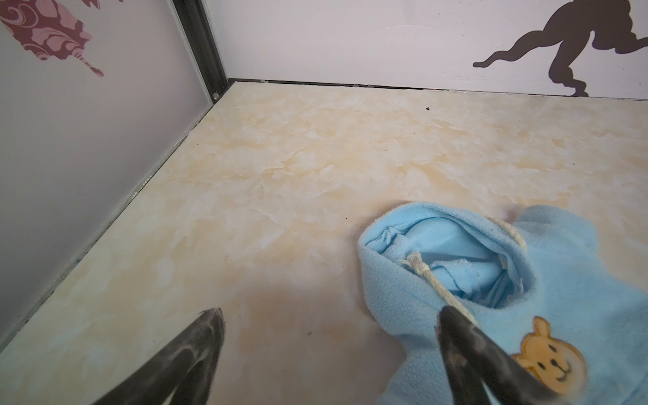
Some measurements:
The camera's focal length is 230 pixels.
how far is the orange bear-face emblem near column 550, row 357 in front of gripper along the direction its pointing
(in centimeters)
1.8
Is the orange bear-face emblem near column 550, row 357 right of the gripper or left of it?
right
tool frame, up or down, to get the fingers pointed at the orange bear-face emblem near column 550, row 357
down
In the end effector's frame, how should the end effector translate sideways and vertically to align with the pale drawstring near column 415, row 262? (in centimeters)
right 6.4 and down 2.7
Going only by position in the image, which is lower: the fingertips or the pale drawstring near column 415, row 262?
the fingertips
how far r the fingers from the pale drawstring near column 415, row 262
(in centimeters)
9.3
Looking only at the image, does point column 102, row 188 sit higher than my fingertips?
yes
